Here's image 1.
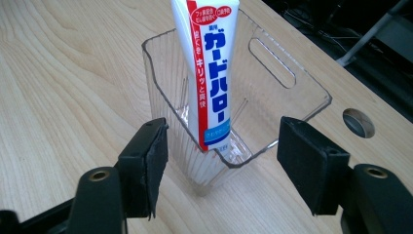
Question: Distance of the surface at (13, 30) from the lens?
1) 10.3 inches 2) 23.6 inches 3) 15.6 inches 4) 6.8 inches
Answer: 1)

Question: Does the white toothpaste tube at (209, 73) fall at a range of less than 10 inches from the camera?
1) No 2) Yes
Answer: 2)

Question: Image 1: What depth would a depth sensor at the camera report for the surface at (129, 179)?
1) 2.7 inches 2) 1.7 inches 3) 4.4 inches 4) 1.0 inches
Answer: 1)

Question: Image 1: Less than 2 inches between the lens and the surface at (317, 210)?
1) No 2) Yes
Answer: 1)

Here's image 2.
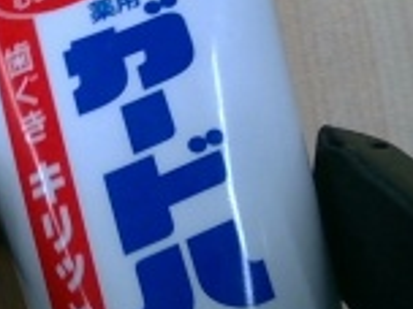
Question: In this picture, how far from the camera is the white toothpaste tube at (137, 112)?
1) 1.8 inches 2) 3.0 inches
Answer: 2)

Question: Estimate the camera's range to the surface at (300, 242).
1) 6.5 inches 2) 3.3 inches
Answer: 2)

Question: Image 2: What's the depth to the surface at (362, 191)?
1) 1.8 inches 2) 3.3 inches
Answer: 2)

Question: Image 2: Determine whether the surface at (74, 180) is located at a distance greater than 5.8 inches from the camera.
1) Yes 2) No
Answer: 2)

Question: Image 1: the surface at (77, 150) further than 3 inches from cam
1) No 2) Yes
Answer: 2)

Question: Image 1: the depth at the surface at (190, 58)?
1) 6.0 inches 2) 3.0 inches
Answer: 1)

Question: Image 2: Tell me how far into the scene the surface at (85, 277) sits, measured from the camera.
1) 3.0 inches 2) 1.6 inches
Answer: 1)

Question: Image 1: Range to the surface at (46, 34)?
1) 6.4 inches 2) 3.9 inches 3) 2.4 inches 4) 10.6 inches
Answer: 4)

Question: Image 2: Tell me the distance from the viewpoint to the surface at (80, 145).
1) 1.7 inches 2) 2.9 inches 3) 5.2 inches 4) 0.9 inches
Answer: 2)

